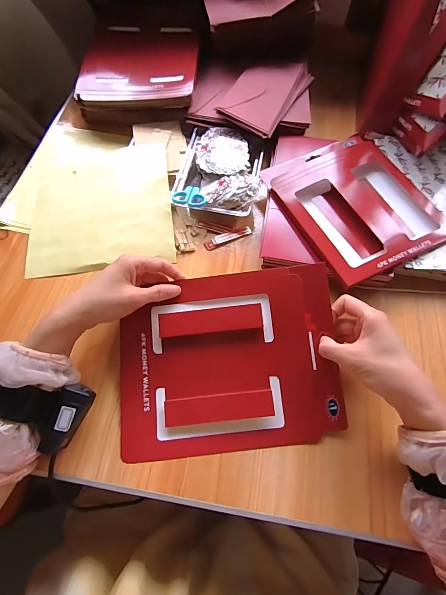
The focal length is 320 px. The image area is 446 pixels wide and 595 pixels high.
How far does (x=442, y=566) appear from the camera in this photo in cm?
28.7

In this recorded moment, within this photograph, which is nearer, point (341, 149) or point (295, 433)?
point (295, 433)

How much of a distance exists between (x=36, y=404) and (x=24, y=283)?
0.202m

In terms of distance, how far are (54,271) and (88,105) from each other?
0.323 m

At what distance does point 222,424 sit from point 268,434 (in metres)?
0.054

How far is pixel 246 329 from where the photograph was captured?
1.255ft

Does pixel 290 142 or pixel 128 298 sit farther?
pixel 290 142

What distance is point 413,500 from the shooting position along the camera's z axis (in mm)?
311

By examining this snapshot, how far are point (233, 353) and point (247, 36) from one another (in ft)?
1.828

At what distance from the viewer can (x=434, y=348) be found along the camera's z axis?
1.362ft

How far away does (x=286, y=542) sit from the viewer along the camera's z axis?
48.5cm

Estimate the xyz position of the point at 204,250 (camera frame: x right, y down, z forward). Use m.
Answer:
(-0.028, -0.070, 0.479)

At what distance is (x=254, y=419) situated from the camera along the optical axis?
1.195 feet

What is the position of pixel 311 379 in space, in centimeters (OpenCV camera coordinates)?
(10.4, 9.6, 37.2)

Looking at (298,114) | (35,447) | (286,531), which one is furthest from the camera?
(298,114)

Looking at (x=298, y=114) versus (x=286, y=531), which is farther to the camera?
(x=298, y=114)

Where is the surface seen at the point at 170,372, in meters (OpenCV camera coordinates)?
(-0.064, 0.091, 0.384)

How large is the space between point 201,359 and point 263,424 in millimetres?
102

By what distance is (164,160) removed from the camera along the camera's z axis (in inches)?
20.36

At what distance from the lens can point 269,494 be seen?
0.341 metres

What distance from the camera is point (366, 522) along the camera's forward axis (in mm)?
331

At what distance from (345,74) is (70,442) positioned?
2.603 ft

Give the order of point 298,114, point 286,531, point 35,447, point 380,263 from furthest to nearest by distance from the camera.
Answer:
point 298,114, point 286,531, point 380,263, point 35,447
